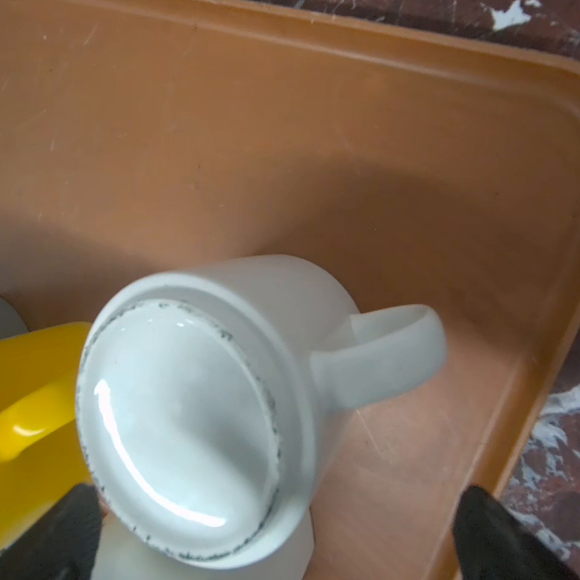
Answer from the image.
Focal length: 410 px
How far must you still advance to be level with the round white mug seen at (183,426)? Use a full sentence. In the gripper's forward direction, the gap from the tips to the round white mug seen at (183,426) measures 2.0 cm.
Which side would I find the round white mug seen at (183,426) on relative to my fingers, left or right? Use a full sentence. The lateral correction needed for the round white mug seen at (183,426) is to the left.
